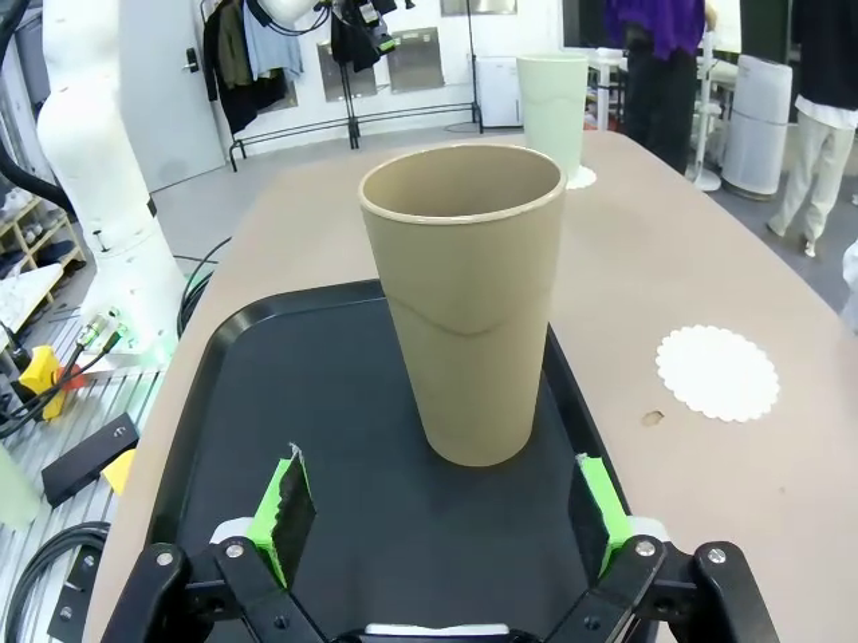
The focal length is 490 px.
Is the tan cup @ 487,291 too wide to fit between the fingers when they open to 4.6 cm? Yes or no?
yes
With the tan cup as the fixed target, is the tray @ 426,541 moved down or up in the image?
up
